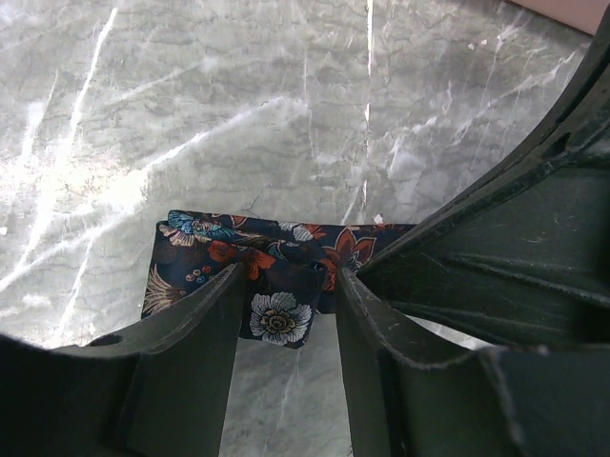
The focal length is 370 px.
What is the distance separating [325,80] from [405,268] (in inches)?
4.30

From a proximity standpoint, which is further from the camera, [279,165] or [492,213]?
[279,165]

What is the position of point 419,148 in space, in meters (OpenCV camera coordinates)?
(0.065, -0.046, 0.208)

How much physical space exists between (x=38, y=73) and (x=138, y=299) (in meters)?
0.10

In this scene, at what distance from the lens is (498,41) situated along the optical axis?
0.746ft

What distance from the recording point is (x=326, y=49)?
0.613ft

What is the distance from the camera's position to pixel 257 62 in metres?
0.17

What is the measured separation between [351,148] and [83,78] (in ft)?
0.40

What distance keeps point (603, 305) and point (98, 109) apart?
0.19 m

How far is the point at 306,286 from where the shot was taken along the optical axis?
0.494 ft

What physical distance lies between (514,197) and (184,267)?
0.11 m

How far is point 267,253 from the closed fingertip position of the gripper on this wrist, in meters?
0.01

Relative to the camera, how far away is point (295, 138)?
182 millimetres

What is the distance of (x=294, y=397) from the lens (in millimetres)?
184

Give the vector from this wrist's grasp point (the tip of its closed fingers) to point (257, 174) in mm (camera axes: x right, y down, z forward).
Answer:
(-16, -44, 26)

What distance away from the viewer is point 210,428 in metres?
0.10

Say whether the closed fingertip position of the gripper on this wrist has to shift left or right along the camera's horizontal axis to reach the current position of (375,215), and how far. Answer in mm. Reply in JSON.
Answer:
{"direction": "right", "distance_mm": 44}

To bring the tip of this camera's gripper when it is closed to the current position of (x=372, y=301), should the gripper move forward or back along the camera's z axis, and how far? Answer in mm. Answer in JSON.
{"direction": "back", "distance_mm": 43}

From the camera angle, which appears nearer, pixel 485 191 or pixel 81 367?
pixel 81 367

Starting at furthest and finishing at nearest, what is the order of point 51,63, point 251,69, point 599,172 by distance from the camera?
1. point 251,69
2. point 51,63
3. point 599,172

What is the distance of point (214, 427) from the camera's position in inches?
4.21

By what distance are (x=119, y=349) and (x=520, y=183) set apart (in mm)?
104

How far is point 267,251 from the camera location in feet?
0.51

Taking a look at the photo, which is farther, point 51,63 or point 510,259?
point 51,63

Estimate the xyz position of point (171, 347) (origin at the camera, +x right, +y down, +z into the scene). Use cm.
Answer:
(-2.6, 2.3, 7.2)

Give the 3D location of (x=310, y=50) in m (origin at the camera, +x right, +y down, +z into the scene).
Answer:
(0.003, -0.089, 0.184)

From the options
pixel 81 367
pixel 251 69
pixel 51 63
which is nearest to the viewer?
pixel 81 367
